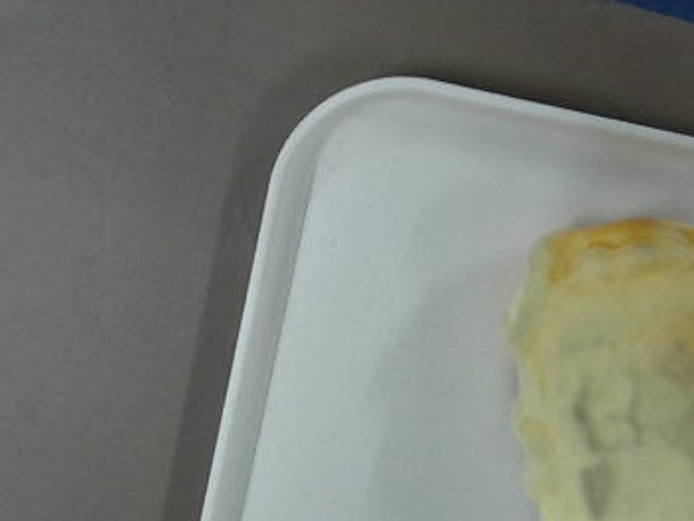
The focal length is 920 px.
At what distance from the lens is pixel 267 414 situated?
0.261 meters

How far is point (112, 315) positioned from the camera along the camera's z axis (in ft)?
0.848

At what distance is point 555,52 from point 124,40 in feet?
0.373

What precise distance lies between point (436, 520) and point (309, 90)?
0.125 metres

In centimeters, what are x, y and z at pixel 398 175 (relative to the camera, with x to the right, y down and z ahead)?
(1.4, -2.3, 24.6)

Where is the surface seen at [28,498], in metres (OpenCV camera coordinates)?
(-0.092, 0.068, 0.270)

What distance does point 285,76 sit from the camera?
9.58 inches

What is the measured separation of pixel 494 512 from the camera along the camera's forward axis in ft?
0.863

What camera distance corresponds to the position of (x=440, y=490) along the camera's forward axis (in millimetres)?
263

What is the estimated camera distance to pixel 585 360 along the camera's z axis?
0.711ft

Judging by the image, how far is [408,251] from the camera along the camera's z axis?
25.0 cm

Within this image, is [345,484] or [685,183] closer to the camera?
[685,183]

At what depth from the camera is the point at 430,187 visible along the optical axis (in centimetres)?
24.6

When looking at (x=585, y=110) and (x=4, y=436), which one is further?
(x=4, y=436)

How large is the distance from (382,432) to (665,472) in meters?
0.077

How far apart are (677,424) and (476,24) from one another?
0.362 feet

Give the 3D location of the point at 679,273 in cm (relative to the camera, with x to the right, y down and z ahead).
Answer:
(7.7, 0.3, 21.4)

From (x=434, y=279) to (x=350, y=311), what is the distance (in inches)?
0.96

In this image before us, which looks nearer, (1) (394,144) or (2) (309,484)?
(1) (394,144)

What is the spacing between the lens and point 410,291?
0.826 ft

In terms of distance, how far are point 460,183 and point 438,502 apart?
90mm
